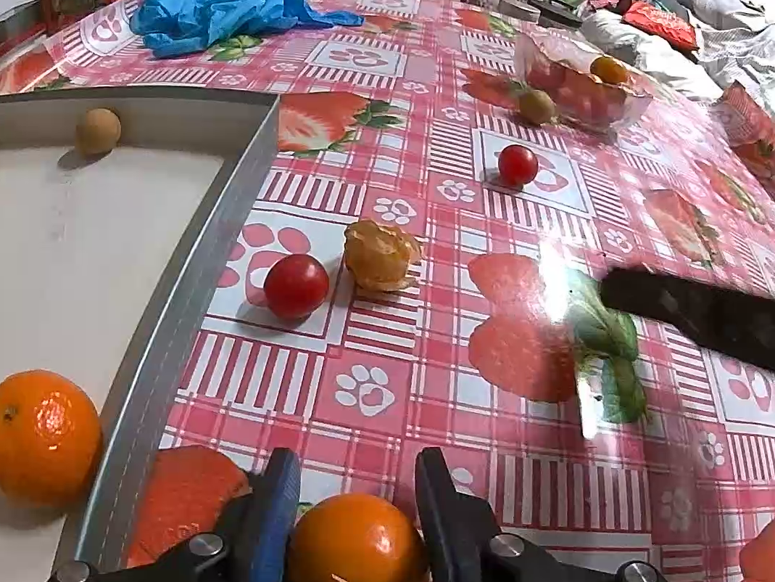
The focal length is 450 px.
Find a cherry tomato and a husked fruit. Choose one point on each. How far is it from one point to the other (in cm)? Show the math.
Cherry tomato: pixel (297, 287), depth ≈ 14.7 cm
Husked fruit: pixel (380, 256), depth ≈ 15.3 cm
Difference in the image plane ≈ 3.0 cm
Depth difference = 15.3 - 14.7 = 0.6 cm
Straight-line distance = sqrt(difference in the image plane^2 + depth difference^2) = sqrt(3.0^2 + 0.6^2) = 3.1 cm
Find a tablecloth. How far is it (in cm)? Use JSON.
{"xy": [499, 358], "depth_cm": 16.1}
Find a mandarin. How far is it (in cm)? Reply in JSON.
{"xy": [357, 564], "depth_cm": 8.7}
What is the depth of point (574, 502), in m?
0.13
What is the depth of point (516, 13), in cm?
54.4
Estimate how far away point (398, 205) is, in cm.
20.2
